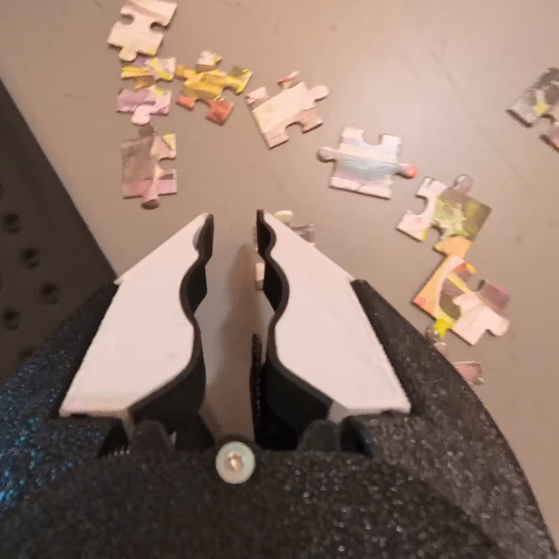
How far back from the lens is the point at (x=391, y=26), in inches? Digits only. 7
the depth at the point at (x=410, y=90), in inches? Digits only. 7
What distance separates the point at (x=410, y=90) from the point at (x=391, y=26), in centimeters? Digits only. 4
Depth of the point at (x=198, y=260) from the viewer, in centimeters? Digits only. 10
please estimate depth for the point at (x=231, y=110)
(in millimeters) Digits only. 177
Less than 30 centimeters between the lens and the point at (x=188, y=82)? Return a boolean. True
